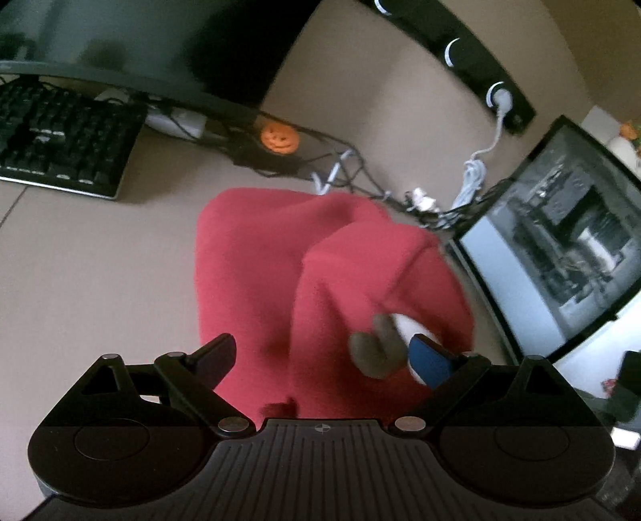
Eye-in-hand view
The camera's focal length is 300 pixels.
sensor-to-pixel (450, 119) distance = 47.5 centimeters
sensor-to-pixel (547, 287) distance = 45.0 centimeters
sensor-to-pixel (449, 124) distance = 48.3 centimeters
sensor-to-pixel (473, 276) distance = 56.4 centimeters
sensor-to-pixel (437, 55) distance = 36.8 centimeters
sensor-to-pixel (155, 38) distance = 19.7 centimeters
